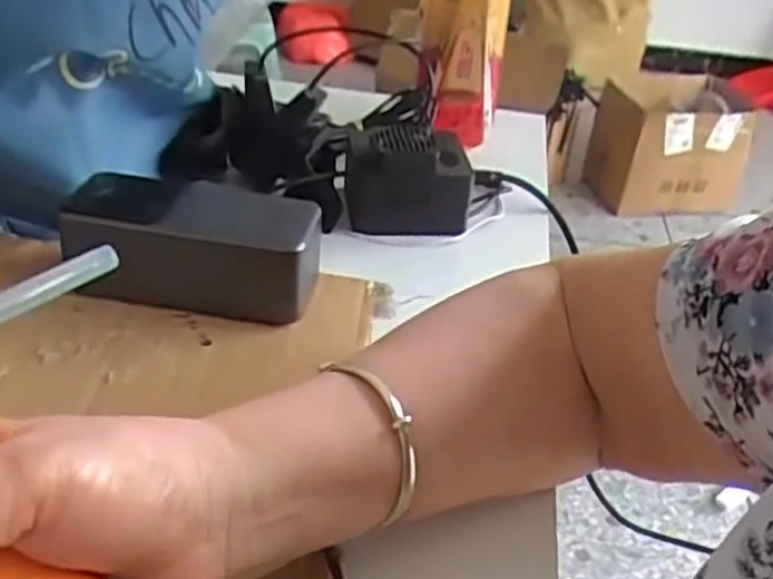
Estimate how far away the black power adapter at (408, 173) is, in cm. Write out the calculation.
Opposite edges: (344, 181), (472, 181)
Real size ≈ 8.3 cm
Size in the image = 472 - 344 = 128 px
Focal length ≈ 790 px
Depth = focal length * real size / size in the image = 790 * 8.3 / 128 = 51.2 cm
